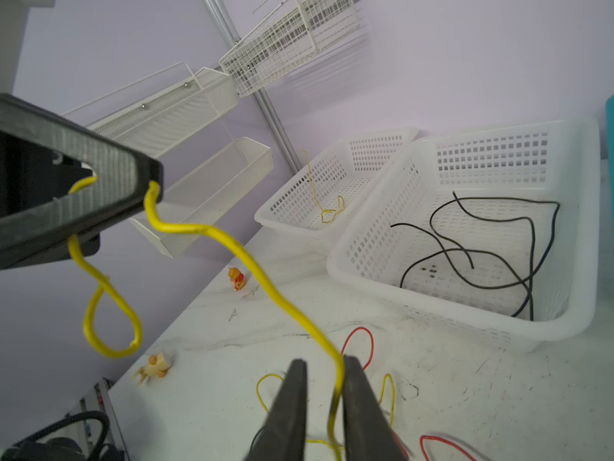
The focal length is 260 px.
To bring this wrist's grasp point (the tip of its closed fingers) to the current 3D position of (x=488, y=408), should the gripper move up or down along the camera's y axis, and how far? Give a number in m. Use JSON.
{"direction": "down", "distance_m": 0.118}

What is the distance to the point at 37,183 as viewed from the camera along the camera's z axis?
117 mm

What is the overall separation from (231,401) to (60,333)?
1.355ft

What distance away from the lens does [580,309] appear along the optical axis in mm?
181

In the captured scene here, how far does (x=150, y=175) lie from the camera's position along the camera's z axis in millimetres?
97

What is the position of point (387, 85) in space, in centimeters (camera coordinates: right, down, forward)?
(17.9, -30.0, 55.5)

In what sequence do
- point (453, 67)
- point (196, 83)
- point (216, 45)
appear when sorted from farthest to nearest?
point (216, 45) → point (196, 83) → point (453, 67)

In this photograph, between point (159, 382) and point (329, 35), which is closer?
point (159, 382)

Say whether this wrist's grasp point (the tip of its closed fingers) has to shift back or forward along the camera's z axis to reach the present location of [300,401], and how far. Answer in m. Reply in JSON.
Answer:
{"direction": "back", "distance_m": 0.019}

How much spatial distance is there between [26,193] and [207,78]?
609 mm

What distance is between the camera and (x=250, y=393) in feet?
1.300

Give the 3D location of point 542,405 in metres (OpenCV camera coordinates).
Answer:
(0.221, 0.153, 0.233)

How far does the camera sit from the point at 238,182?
24.11 inches

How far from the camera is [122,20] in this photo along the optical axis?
568 mm

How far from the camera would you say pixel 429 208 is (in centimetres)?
48.7

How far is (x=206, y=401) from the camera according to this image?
0.425m

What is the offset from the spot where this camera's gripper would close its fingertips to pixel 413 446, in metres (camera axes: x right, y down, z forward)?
(0.104, 0.155, 0.164)

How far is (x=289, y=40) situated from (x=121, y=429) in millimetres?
807

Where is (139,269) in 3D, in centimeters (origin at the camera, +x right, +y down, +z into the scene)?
(-39.0, 8.5, 63.5)

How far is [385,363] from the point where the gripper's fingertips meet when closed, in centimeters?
27.8

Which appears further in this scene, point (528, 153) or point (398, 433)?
point (528, 153)

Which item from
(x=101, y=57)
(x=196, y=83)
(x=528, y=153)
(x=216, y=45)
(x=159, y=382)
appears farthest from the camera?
(x=216, y=45)

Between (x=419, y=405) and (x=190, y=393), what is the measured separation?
1.212ft

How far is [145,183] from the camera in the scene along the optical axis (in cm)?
9.4

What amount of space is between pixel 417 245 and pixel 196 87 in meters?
0.628

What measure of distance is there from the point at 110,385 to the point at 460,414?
0.697 m

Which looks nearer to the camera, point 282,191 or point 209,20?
point 282,191
